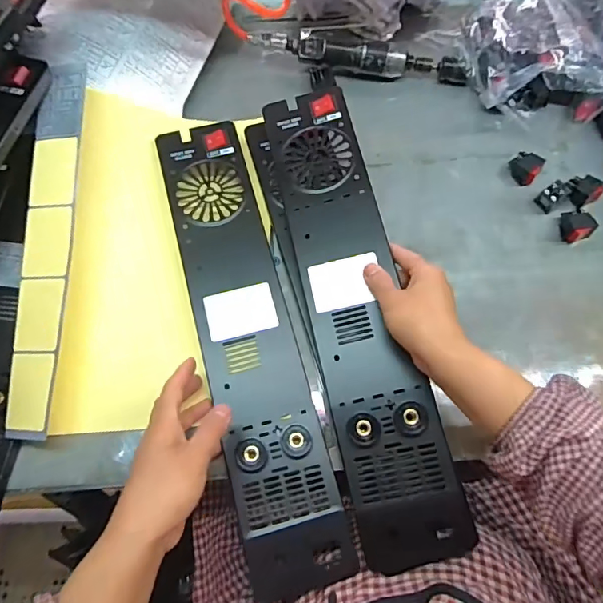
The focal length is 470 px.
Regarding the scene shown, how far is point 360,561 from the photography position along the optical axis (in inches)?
16.78

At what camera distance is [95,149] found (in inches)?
20.50

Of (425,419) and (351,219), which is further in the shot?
(351,219)

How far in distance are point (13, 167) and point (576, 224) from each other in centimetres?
63.5

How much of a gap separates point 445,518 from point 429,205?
346 mm

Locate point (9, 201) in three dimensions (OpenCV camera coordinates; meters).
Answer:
(-0.324, -0.111, 0.523)

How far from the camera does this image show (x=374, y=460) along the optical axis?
1.400 ft

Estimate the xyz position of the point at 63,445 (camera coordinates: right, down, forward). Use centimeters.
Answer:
(-22.9, 13.8, 45.3)

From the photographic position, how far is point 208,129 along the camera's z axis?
1.849 feet

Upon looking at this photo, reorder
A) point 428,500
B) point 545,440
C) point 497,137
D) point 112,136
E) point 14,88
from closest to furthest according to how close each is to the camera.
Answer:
point 545,440 → point 428,500 → point 14,88 → point 112,136 → point 497,137

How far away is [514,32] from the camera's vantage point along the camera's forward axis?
0.550 meters

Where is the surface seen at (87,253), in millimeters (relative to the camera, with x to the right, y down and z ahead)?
(-218, -49, 480)

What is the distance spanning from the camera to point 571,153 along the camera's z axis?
590mm

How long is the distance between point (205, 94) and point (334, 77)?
185 millimetres

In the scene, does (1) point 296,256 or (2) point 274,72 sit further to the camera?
(2) point 274,72

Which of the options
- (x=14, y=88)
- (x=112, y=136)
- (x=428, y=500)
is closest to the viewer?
(x=428, y=500)

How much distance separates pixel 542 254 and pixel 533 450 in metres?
0.281

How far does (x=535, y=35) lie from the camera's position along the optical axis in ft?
1.753

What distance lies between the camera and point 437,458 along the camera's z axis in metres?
0.425

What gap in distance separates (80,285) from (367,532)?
36.0 cm

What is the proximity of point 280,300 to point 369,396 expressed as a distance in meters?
0.139

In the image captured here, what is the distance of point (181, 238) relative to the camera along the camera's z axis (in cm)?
52.4

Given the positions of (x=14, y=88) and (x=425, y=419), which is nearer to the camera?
(x=425, y=419)
